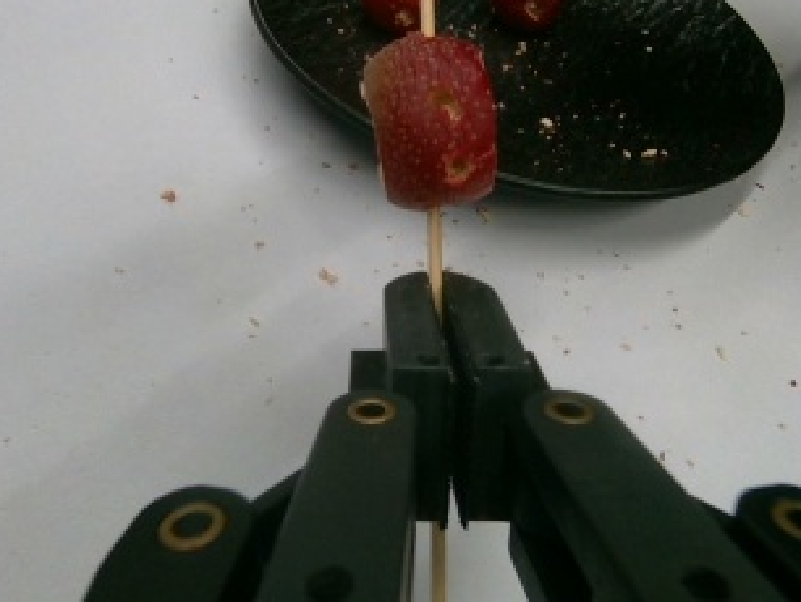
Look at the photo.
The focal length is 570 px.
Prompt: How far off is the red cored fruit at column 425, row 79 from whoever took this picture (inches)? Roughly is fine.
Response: about 3 inches

